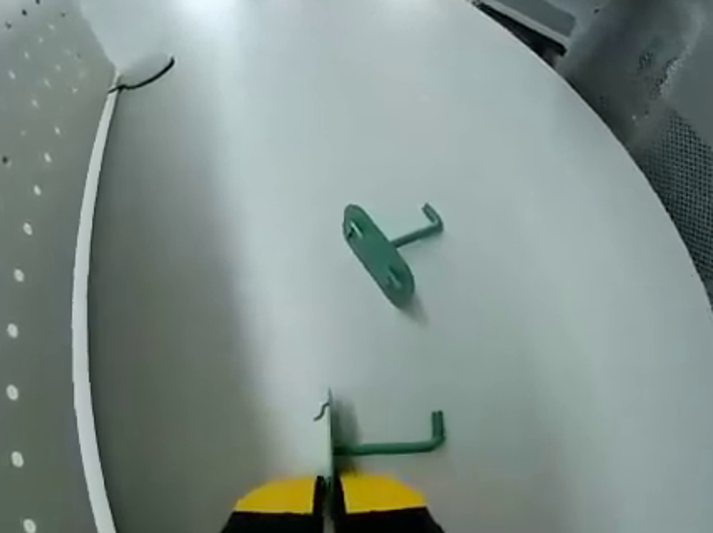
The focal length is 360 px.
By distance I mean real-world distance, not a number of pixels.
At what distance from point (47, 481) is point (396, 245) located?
0.18m

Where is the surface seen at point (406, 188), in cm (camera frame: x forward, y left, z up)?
(17.0, -2.5, 3.8)

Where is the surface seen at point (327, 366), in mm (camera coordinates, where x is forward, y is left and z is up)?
(133, 11, -38)

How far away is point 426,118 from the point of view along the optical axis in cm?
19.4

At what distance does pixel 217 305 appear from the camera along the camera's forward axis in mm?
145

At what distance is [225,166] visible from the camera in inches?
7.16

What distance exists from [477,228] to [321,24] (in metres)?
0.23

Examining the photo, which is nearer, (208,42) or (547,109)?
(547,109)

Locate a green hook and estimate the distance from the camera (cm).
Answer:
(385, 448), 11.9 cm

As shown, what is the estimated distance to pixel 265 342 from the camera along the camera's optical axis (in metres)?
0.14

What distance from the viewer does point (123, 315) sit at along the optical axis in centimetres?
14.4

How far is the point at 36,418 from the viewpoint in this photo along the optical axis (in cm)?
8.6

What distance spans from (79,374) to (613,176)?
12.59 inches

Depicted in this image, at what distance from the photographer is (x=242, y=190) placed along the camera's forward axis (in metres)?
0.17

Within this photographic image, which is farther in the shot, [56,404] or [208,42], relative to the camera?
[208,42]

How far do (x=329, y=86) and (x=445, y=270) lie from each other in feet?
0.47

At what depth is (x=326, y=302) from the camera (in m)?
0.14

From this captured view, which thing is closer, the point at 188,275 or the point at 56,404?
the point at 56,404

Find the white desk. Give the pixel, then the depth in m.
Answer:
[569, 404], 0.122 m
